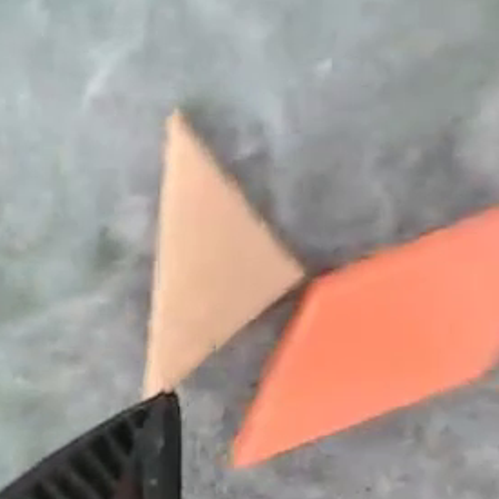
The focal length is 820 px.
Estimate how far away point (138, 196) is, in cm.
14.2
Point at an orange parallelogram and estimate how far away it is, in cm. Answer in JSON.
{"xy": [400, 327], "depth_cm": 14.4}
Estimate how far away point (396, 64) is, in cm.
13.8
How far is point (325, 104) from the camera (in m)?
0.139
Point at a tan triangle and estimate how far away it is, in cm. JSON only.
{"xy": [222, 264], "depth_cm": 14.3}
